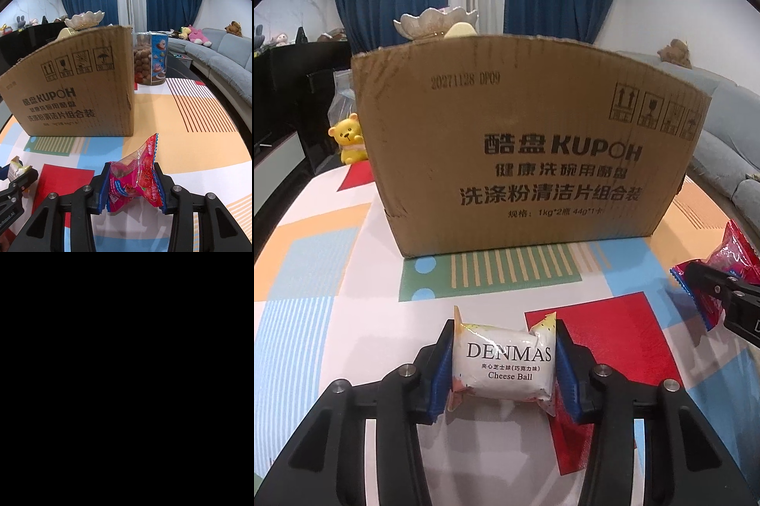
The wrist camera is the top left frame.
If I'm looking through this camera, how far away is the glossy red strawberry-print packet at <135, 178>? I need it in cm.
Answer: approximately 8.7 cm
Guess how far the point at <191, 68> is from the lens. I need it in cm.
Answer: approximately 138.8 cm
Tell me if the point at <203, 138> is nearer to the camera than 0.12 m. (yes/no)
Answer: no
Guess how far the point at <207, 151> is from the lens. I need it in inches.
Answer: approximately 5.9 in
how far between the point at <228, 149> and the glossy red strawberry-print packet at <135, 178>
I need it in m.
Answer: approximately 0.177 m
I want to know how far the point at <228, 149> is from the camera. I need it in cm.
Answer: approximately 14.5 cm
